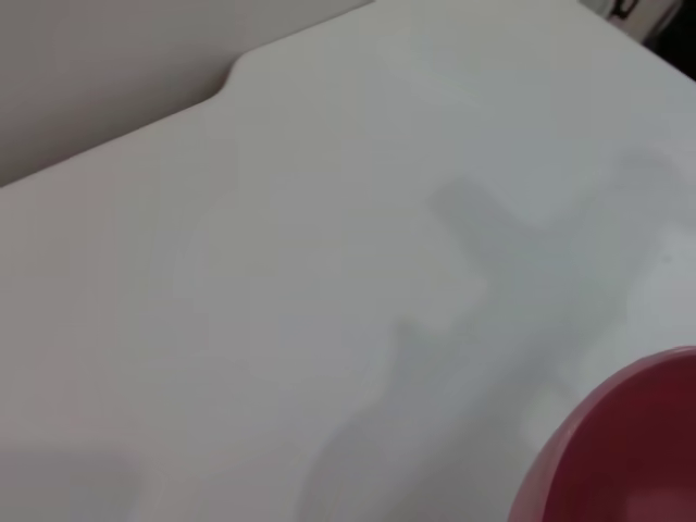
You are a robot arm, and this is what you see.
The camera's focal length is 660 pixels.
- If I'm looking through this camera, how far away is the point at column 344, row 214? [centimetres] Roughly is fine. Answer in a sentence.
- Seen from the camera, the point at column 344, row 214 lies at a depth of 38 centimetres.
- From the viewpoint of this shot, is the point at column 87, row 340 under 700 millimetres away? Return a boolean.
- true
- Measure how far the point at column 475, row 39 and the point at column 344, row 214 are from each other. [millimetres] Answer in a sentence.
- The vector from the point at column 475, row 39 to the point at column 344, row 214 has a length of 251 millimetres.
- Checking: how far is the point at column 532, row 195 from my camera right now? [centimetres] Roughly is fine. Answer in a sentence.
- From where the picture was taken, the point at column 532, row 195 is about 44 centimetres away.
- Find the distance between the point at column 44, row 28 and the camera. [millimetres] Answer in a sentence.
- From the lens, the point at column 44, row 28 is about 319 millimetres away.
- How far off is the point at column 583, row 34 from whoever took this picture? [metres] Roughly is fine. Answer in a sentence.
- In camera coordinates, the point at column 583, row 34 has a depth of 0.61 metres.
